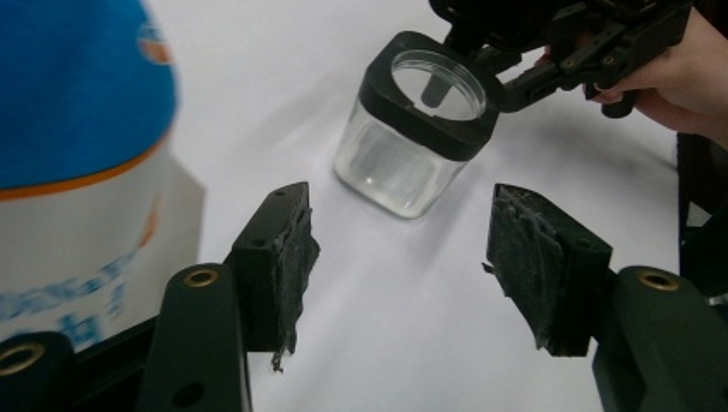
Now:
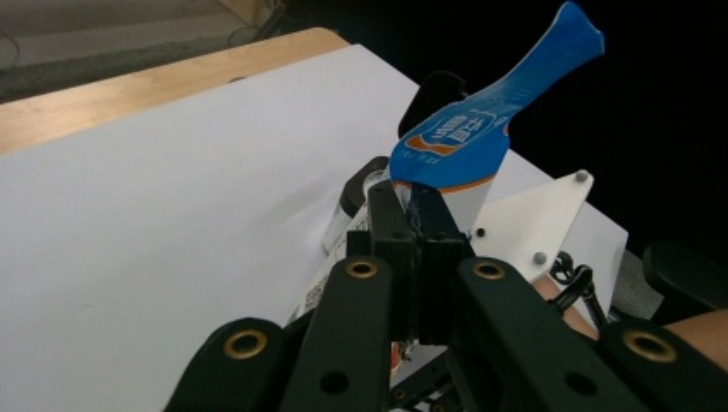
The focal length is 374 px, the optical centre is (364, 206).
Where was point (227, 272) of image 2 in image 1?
[206, 220]
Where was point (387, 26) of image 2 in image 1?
out of view
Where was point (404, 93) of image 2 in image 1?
out of view
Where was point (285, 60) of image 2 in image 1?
out of view
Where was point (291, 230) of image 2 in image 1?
[287, 155]
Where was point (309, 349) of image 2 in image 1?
on the gripper
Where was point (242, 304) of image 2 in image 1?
hidden
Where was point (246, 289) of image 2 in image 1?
hidden
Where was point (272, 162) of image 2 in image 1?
[246, 67]
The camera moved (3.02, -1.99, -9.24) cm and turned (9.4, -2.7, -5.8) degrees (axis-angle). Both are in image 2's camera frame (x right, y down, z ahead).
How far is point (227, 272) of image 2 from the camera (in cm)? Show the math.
In image 1: (206, 220)
Lens distortion: small
With the camera's turn undone = (206, 220) rotated by (-9.4, 2.7, 5.8) degrees = (220, 266)
Disparity in x = 220 − 227 = -7 px, too small to triangulate
Estimated depth ≈ 30.4 cm
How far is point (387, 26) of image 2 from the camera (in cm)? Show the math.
In image 1: out of view, so can't triangulate
Estimated depth ≈ 83.9 cm
